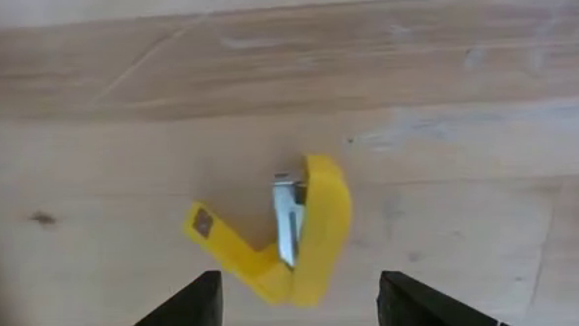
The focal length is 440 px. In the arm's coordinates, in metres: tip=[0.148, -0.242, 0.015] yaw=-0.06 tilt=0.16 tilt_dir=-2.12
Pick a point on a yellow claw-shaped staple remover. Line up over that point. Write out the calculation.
Yellow claw-shaped staple remover: at (292, 236)
Where the gripper would land: (297, 267)
Error right in the picture ≈ -0.001 m
Error up in the picture ≈ 0.008 m
Picture right, in the arm's axes = (cos(yaw), sin(yaw)) = (cos(-0.06), sin(-0.06)) = (0.998, -0.060)
Picture up, in the arm's axes = (-sin(yaw), cos(yaw)) = (0.060, 0.998)
Move = error right · picture right + error up · picture up = -0.001 · (0.998, -0.060) + 0.008 · (0.060, 0.998) = (-0.001, 0.008) m
Goal = tip + move = (0.148, -0.242) + (-0.001, 0.008) = (0.147, -0.234) m
Distance to move = √((-0.001)² + 0.008²) = 0.008 m
Lined up already (within 0.02 m)? 0.008 < 0.02, so yes
